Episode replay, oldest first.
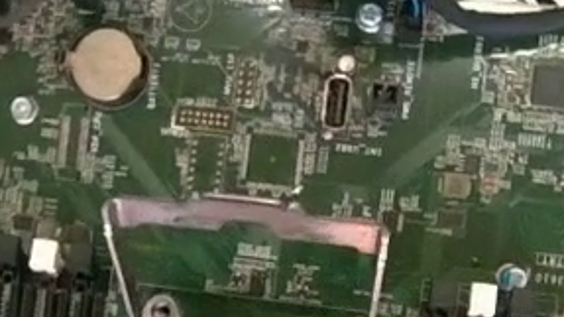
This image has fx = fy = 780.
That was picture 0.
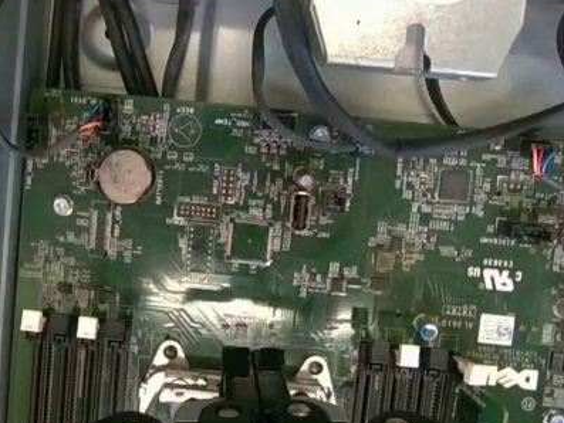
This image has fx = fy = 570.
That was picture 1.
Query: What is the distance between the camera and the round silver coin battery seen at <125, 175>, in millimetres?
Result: 208 mm
